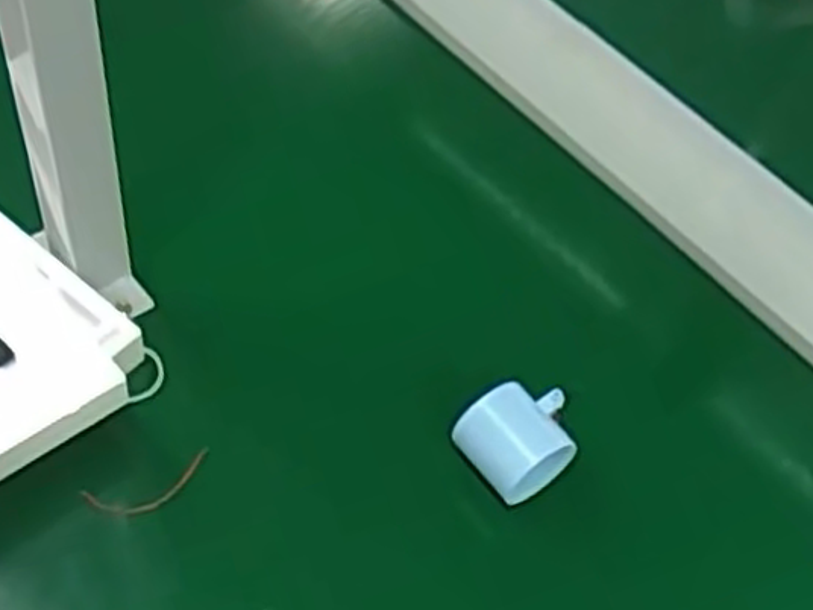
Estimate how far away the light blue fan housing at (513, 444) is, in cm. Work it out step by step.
Edge pixels: (473, 468), (563, 392)
Physical span ≈ 7.1 cm
Span in the image = √((563 - 473)² + (468 - 392)²) = 118 px
Focal length ≈ 1090 px
Distance = focal length · physical span / span in the image = 1090 · 7.1 / 118 = 65.6 cm
